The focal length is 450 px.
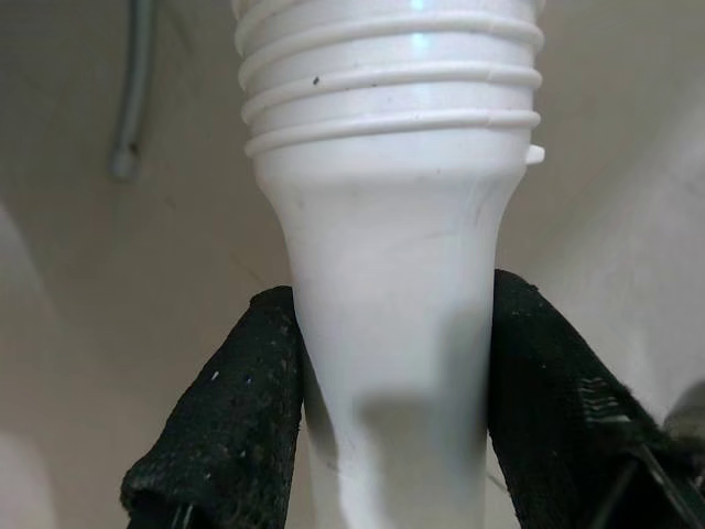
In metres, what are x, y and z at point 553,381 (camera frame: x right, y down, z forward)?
(0.028, 0.016, 0.061)

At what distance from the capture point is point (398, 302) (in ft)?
0.23

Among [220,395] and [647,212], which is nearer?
[220,395]

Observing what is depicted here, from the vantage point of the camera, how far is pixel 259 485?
0.06 m

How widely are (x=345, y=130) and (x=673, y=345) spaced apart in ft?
1.18

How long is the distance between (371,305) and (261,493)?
3.0 centimetres

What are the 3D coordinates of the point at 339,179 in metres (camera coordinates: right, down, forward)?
(-0.002, -0.012, 0.061)

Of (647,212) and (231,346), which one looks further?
(647,212)

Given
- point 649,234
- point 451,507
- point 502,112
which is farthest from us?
point 649,234

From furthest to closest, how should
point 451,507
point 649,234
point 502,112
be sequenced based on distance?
1. point 649,234
2. point 451,507
3. point 502,112

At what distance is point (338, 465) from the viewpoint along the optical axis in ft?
0.28

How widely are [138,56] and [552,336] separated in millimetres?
450

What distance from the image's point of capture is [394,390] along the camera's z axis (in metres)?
0.07

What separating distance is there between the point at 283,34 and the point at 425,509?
0.08 m

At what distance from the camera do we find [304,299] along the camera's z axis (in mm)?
77

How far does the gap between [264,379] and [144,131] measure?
1.518 ft

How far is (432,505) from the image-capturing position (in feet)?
0.27

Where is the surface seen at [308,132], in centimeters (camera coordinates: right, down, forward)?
(-0.6, -1.8, 6.1)

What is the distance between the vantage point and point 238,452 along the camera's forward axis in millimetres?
57

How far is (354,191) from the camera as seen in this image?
0.06m

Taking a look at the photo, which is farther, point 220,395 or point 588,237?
point 588,237

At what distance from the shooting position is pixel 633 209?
0.34 m

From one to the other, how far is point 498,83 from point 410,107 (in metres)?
0.01
